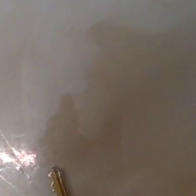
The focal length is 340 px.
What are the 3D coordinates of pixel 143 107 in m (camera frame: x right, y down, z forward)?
(0.010, 0.002, 0.077)

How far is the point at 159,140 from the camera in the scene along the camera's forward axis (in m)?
0.08

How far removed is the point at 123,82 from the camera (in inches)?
3.02

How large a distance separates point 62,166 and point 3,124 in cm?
1.8

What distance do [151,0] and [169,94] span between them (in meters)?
0.02

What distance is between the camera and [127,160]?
81mm

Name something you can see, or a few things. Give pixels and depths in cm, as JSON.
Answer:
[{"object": "table", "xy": [190, 57], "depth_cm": 7.3}]

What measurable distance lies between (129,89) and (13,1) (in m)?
0.03

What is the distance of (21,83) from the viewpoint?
0.263 feet

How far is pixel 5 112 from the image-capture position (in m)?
0.08

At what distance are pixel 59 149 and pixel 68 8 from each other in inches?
1.31

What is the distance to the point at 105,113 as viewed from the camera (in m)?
0.08

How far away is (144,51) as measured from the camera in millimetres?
74

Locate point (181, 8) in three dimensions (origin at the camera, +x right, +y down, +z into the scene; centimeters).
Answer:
(1.7, -1.8, 7.1)

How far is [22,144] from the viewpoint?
0.278 ft
